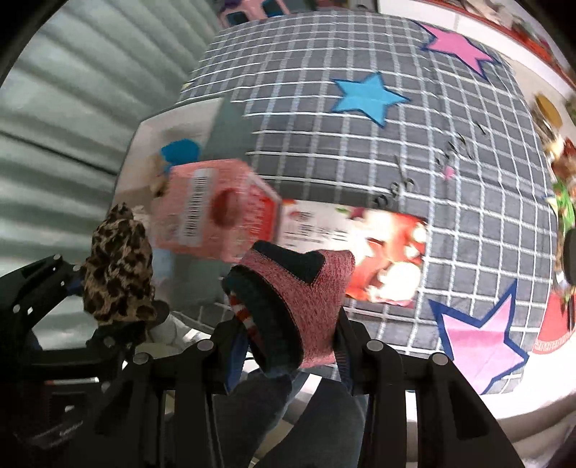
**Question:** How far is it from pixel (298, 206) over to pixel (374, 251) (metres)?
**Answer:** 0.088 m.

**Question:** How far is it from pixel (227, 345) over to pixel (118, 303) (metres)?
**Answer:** 0.060 m.

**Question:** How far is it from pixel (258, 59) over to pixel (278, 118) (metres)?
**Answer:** 0.202 m.

